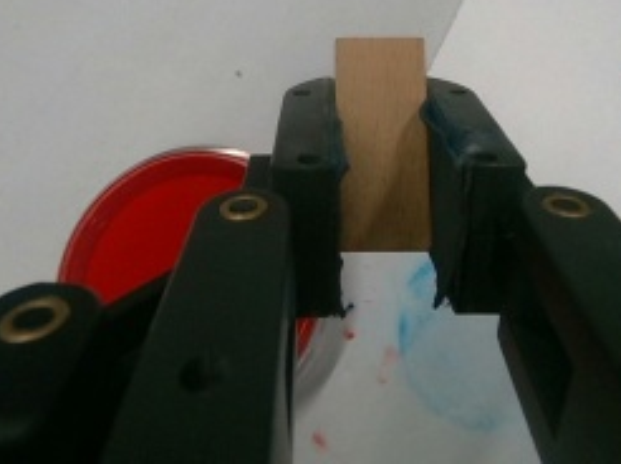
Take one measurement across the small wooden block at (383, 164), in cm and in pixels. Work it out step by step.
True span ≈ 4.0 cm
Endpoints: (379, 37), (386, 252)
Span in the image = √((386 − 379)² + (252 − 37)²) = 215 px
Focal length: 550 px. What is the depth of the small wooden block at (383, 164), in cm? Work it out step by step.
Distance = focal length × true span ÷ span in the image = 550 × 4.0 ÷ 215 = 10.2 cm
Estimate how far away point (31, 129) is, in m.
0.188
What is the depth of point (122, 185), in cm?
16.2
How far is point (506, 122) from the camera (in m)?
0.173
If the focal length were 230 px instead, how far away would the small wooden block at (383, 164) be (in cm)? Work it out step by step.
Distance = focal length × true span ÷ span in the image = 230 × 4.0 ÷ 215 = 4.3 cm
